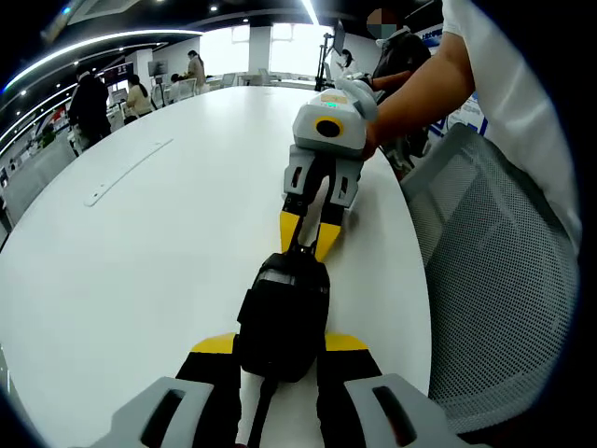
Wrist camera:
> From the camera's point of view, which is nearer: the spot at pixel [176, 95] or the spot at pixel [451, 229]?
The spot at pixel [451, 229]
> What distance separates the spot at pixel [339, 270] from the camera? Give it in cm.
20.8 centimetres
> The spot at pixel [401, 249] vs the spot at pixel [422, 322], which is nearer the lens?
The spot at pixel [422, 322]
> The spot at pixel [444, 315]: less than 38 centimetres from camera? Answer yes or no.
Yes
> Depth estimate for the spot at pixel [349, 315], please. Give it in cm.
17.4 centimetres
> Measure how far the spot at pixel [401, 249] and the spot at pixel [349, 315] are from each other. Give it in cm.
12.7 centimetres
